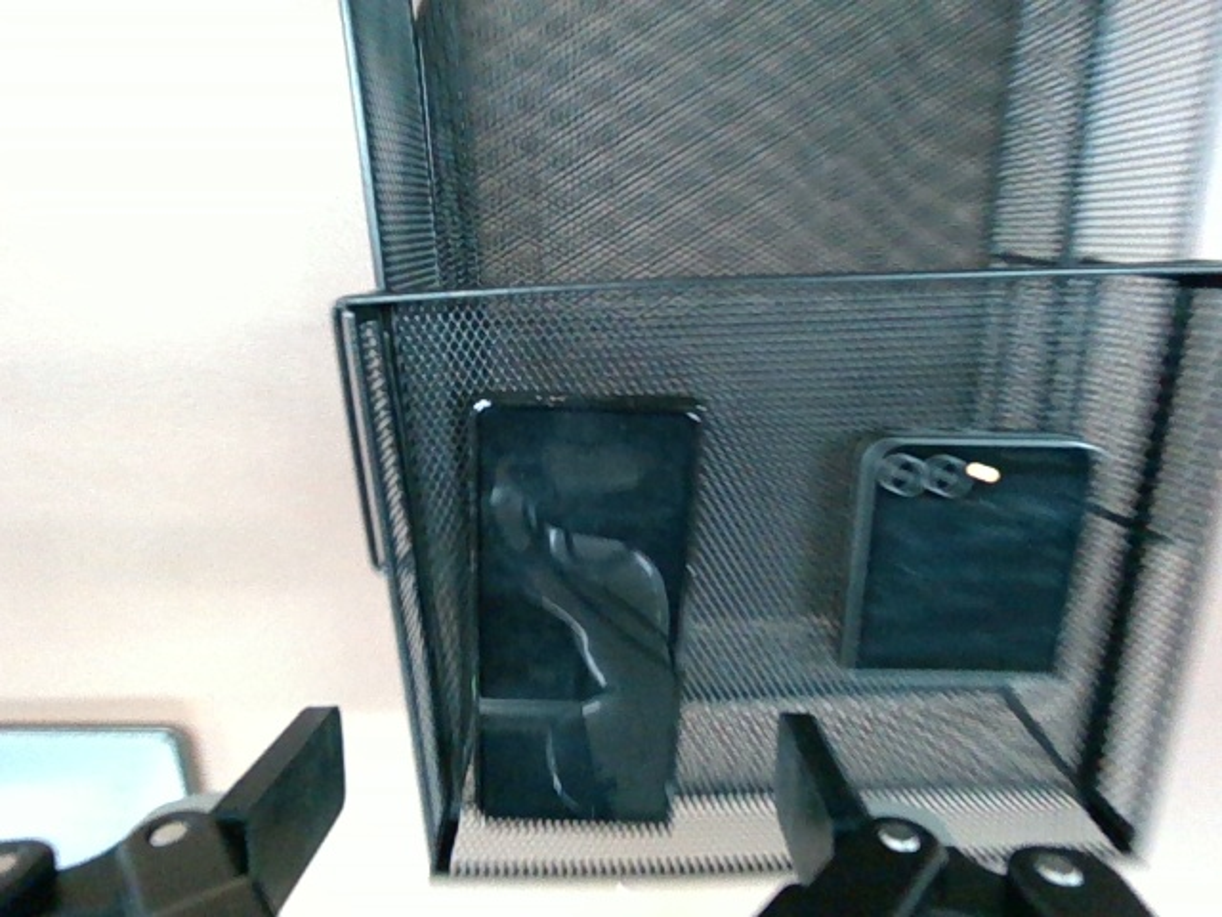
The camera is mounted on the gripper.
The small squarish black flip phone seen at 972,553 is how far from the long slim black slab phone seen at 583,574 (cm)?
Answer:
12.2 centimeters
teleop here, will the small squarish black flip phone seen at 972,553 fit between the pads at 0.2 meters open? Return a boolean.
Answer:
true
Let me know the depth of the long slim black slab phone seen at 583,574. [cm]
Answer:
23.6 centimeters
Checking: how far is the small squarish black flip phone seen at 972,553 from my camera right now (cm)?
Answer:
22.9 centimeters
